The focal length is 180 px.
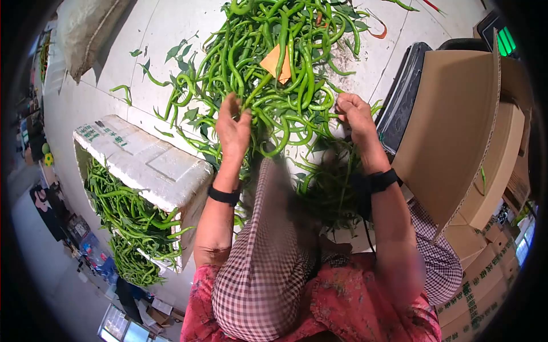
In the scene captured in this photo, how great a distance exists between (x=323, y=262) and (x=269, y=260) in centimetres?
21.4

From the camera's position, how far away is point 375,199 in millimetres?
293

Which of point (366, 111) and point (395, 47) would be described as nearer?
point (366, 111)

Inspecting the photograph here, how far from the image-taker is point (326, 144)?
19.34 inches

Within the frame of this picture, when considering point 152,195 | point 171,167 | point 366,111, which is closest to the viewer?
point 366,111

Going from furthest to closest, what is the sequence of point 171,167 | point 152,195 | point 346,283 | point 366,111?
point 171,167 > point 152,195 > point 366,111 > point 346,283

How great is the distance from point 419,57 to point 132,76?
0.938 metres

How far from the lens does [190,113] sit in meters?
0.485

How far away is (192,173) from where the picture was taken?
0.473 m

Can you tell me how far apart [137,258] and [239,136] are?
2.907 feet

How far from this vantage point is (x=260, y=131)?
486mm

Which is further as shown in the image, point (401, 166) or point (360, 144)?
point (401, 166)

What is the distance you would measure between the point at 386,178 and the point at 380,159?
0.126 ft

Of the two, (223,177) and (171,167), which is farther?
(171,167)

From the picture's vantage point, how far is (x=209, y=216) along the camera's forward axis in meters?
0.317

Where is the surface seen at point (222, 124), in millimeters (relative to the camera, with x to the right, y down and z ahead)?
(-103, -71, 327)

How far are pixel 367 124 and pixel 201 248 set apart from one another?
1.328 feet

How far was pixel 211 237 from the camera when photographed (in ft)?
1.010

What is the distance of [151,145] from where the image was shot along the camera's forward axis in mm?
480

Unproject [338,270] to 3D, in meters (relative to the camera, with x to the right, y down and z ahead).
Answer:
(0.113, 0.193, 0.252)

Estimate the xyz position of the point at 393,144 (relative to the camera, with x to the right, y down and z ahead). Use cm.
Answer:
(31.1, -4.5, 38.6)

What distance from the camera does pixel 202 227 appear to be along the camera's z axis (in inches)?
12.43

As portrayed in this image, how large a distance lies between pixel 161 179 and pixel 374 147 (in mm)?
499
